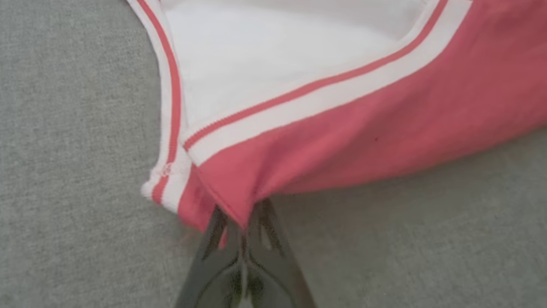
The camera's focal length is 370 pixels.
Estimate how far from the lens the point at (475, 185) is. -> About 16.3 centimetres from the camera.
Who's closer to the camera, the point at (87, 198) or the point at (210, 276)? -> I'd say the point at (210, 276).
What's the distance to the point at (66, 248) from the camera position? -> The camera is 11.9 centimetres from the point at (66, 248).
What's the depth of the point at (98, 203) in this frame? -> Its depth is about 12.9 centimetres.
